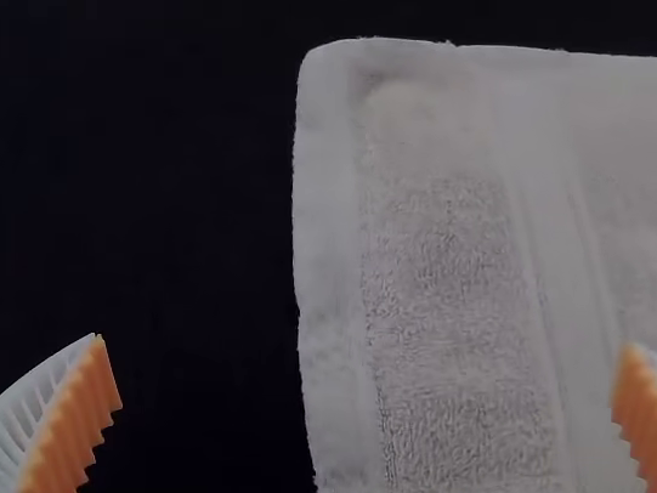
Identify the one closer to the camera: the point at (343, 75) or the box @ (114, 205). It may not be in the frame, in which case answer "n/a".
n/a

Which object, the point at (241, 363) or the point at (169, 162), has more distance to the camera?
The point at (169, 162).

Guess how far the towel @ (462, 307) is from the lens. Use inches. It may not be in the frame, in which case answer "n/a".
7.2 inches.

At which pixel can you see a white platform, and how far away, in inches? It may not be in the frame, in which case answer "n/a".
n/a

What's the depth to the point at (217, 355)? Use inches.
7.0 inches.

